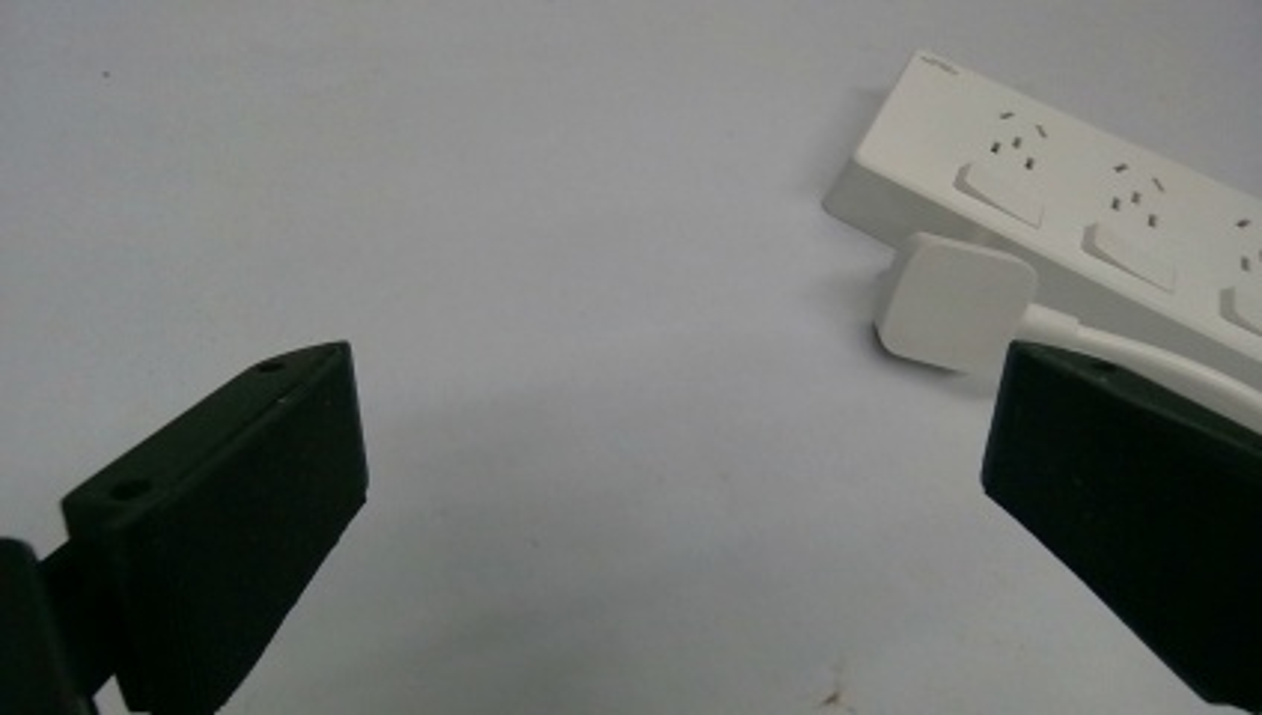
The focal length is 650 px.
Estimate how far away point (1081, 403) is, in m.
0.078
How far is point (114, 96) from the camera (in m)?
0.206
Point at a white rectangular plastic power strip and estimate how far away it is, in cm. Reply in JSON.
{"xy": [1075, 195], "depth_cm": 22.0}
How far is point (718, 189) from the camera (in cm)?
22.9
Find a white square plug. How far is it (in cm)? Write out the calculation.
Pixel: (956, 299)
Endpoints: (885, 288), (1018, 321)
Apparent size = sqrt((1018 - 885)^2 + (321 - 288)^2) = 137 px
Physical size: about 3.8 cm
Depth = focal length * physical size / apparent size = 650 * 3.8 / 137 = 18.0 cm
